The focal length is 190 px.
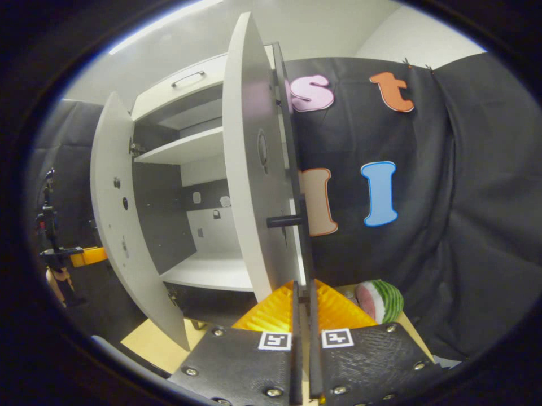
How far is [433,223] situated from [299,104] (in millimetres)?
885

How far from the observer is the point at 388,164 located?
632mm

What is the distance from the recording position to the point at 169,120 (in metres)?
0.561

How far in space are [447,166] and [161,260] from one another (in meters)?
1.260

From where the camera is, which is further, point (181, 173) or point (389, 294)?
point (181, 173)

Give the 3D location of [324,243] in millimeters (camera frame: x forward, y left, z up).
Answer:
(776, -237, -210)

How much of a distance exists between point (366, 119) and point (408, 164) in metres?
0.290

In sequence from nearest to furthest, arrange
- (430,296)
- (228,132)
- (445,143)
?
(228,132), (445,143), (430,296)

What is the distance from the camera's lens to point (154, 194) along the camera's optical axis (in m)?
0.587

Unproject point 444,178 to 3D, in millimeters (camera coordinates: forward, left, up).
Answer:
(520, -752, 134)

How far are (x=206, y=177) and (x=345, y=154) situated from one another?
59.9 cm

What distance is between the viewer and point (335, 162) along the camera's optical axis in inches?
27.54

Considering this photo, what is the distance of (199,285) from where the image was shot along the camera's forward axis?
47.3cm

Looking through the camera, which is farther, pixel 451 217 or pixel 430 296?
pixel 430 296

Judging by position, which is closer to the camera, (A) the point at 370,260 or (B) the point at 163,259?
(B) the point at 163,259

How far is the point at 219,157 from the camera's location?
72.3 centimetres

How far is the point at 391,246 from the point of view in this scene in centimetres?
69.2

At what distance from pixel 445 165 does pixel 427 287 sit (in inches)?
30.32

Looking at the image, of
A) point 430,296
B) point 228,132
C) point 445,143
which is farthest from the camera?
point 430,296

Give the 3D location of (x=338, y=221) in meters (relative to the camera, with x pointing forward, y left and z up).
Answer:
(0.743, -0.289, -0.090)

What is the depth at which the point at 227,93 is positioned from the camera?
11.0 cm

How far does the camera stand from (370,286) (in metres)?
0.582

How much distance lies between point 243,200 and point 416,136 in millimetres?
843
